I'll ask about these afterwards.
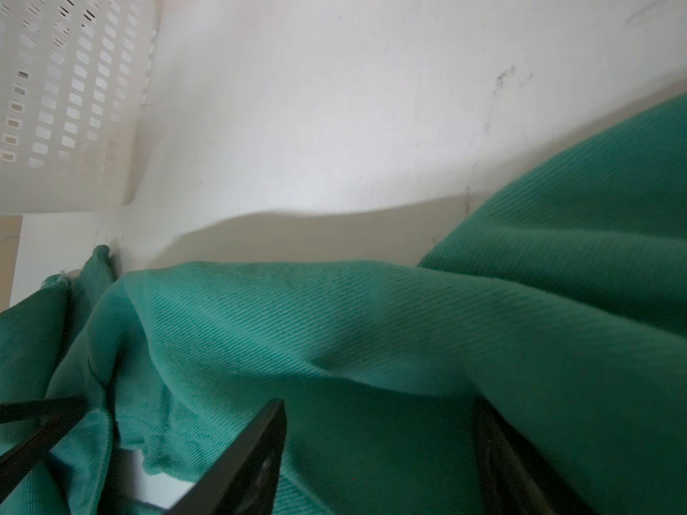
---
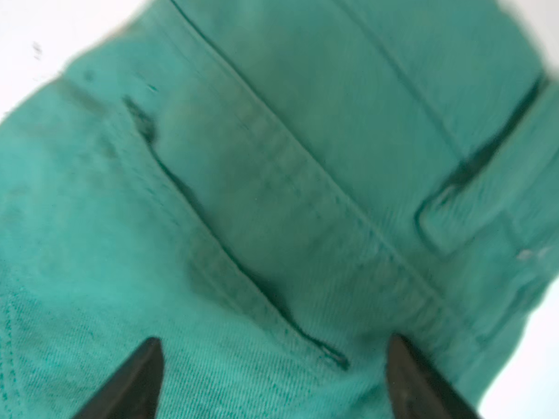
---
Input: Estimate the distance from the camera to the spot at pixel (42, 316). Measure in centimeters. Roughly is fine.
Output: 15 centimeters
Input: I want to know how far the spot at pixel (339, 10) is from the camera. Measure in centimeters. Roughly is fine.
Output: 11 centimeters
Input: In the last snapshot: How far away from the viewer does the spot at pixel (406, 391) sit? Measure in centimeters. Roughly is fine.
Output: 9 centimeters
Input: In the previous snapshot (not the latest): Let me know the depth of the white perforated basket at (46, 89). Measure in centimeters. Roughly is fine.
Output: 23 centimeters
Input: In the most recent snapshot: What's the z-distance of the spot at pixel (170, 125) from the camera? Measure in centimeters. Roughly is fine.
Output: 13 centimeters
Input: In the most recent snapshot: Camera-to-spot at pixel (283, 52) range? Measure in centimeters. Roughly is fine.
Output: 12 centimeters
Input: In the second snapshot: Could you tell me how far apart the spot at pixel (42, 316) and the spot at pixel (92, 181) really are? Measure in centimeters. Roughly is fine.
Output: 6 centimeters
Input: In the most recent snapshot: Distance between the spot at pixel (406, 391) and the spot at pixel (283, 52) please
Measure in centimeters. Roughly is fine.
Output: 11 centimeters
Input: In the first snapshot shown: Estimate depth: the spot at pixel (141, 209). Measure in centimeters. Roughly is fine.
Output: 27 centimeters
